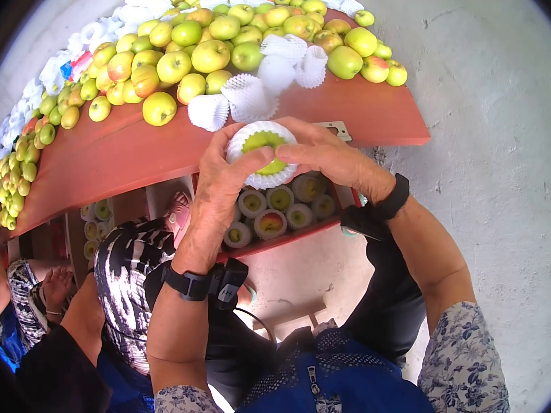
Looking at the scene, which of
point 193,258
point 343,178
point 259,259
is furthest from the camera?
point 259,259

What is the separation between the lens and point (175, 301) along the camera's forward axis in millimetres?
209

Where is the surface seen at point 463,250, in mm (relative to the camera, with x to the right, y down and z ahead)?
(420, 98, 325)

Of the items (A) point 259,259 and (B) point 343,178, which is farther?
(A) point 259,259

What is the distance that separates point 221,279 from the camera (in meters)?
0.247

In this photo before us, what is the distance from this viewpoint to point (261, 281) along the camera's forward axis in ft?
2.353

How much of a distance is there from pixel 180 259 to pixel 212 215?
0.065 metres

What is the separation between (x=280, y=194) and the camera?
63.9cm

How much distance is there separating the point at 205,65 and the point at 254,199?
395mm

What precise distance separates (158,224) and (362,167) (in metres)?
0.463

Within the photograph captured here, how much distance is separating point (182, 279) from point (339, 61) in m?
0.451

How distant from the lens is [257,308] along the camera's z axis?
0.699m

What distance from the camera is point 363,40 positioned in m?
0.298

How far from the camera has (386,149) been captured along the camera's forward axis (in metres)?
0.600

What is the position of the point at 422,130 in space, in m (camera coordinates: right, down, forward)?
(0.323, -0.173, 0.365)

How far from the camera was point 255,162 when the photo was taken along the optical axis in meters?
0.214

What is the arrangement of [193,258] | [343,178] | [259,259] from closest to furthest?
[193,258] → [343,178] → [259,259]

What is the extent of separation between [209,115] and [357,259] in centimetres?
69.5

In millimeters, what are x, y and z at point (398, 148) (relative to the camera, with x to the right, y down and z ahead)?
(363, -176, 535)

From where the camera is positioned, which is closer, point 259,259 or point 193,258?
point 193,258

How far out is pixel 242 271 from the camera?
0.844ft

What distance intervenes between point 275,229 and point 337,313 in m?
0.404
